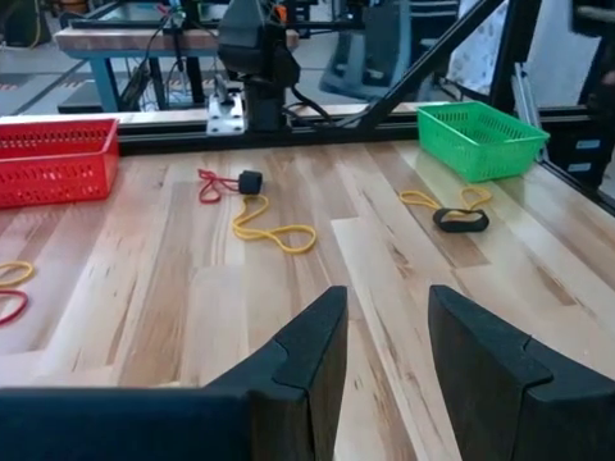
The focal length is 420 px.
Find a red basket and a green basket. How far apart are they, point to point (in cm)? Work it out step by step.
Red basket: at (26, 164), depth ~ 40.0 cm
Green basket: at (496, 147), depth ~ 48.8 cm
Difference in the image plane ~ 48.8 cm
Depth difference = 48.8 - 40.0 = 8.8 cm
Total distance = sqrt(difference in the image plane**2 + depth difference**2) = sqrt(48.8**2 + 8.8**2) = 49.6 cm
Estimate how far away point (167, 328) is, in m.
0.30
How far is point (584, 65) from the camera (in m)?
2.37
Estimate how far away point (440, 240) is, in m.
0.41
